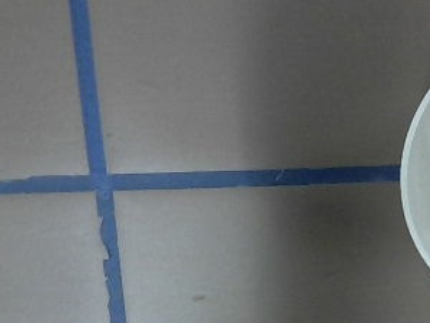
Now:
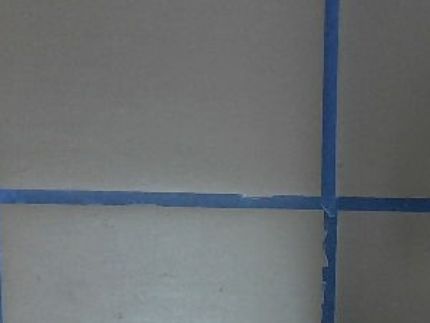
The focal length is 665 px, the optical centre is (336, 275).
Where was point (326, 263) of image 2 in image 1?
[106, 255]
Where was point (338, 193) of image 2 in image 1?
[111, 170]
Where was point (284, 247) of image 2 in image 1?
[52, 239]
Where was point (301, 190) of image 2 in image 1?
[64, 168]
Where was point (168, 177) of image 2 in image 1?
out of view
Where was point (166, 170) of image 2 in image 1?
out of view
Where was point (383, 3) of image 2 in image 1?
out of view
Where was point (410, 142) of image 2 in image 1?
[194, 102]
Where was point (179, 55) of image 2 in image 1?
out of view
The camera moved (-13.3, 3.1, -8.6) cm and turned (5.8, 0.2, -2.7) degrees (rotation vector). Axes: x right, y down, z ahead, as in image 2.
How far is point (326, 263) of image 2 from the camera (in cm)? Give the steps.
Match in image 1: (106, 255)
Lens distortion: small
Without the rotation = (106, 255) rotated by (-5.8, -0.2, 2.7) degrees = (103, 311)
Shift in x = 103 - 326 = -223 px
Pixels from centre = 103 - 336 = -233 px
Depth = (focal length × move right - pixels from centre × move ahead) / shift = (665 × (-13.3) - (-233) × (-8.6)) / (-223) = (-8844.5 - 2003.8) / (-223) = -10848.3 / (-223) = 48.6 cm
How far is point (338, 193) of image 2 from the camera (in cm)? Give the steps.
Match in image 1: (111, 170)
Lens distortion: small
Without the rotation = (111, 170) rotated by (-5.8, -0.2, 2.7) degrees = (115, 228)
Shift in x = 115 - 338 = -223 px
Pixels from centre = 115 - 336 = -221 px
Depth = (focal length × move right - pixels from centre × move ahead) / shift = (665 × (-13.3) - (-221) × (-8.6)) / (-223) = (-8844.5 - 1900.6) / (-223) = -10745.1 / (-223) = 48.2 cm
